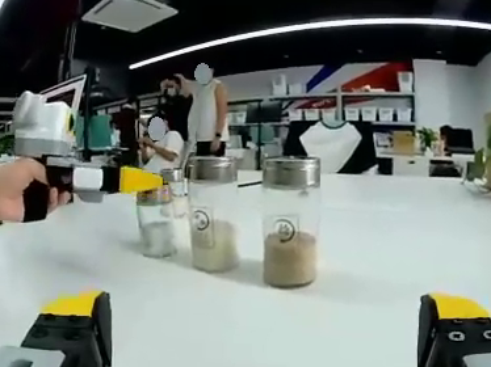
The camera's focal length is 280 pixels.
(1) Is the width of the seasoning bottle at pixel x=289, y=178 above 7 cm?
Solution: no
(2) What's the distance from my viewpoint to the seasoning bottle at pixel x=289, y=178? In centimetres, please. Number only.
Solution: 23.7
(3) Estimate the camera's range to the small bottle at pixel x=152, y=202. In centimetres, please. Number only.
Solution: 31.0
